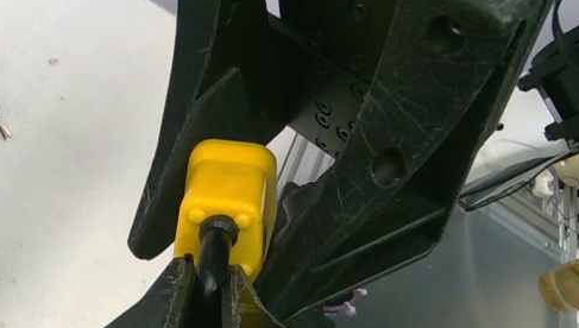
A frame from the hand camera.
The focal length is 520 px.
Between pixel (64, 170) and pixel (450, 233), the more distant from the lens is pixel (450, 233).
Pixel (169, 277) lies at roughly 12.1cm from the camera.
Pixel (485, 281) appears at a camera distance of 79.2cm.
